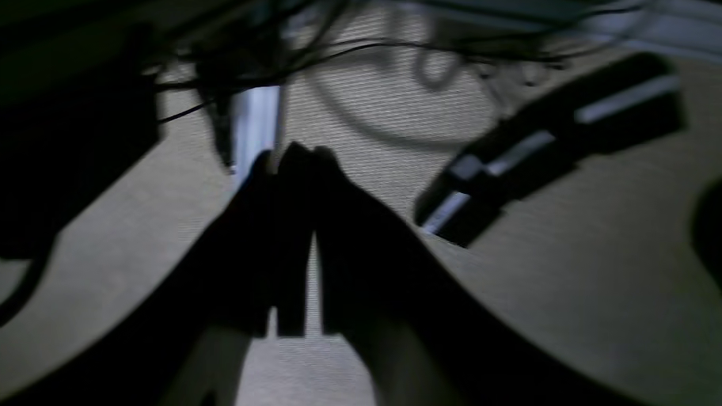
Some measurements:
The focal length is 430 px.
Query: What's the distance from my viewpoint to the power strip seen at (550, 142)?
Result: 24.5 inches
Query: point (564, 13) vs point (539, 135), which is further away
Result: point (539, 135)
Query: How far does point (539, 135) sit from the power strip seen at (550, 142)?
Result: 0.7 inches
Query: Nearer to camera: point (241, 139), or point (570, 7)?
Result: point (570, 7)
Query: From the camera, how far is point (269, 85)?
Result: 22.0 inches
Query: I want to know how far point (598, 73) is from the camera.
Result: 22.7 inches
